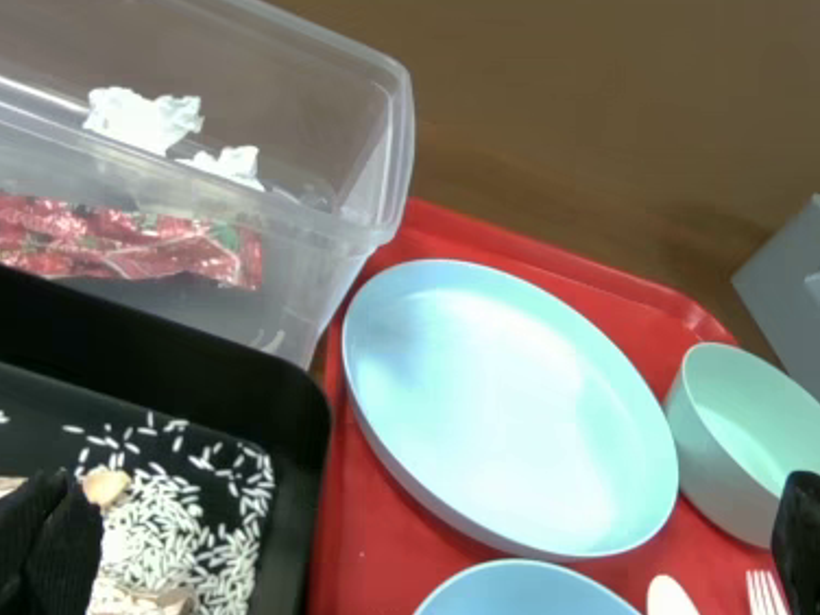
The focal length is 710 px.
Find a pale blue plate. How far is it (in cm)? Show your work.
Position in the image: (511, 417)
Edges: (372, 279), (638, 544)
Size in the image = √((638 − 372)² + (544 − 279)²) = 375 px
Actual size ≈ 18.1 cm
Distance = focal length × actual size ÷ size in the image = 710 × 18.1 ÷ 375 = 34.3 cm
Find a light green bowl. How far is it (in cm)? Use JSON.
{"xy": [753, 428], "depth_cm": 43.2}
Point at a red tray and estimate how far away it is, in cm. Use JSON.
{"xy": [389, 552], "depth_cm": 27.6}
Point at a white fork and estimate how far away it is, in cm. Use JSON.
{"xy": [764, 594], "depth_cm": 33.0}
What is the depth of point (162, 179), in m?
0.236
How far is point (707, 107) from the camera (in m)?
0.615
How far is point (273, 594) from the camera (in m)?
0.230
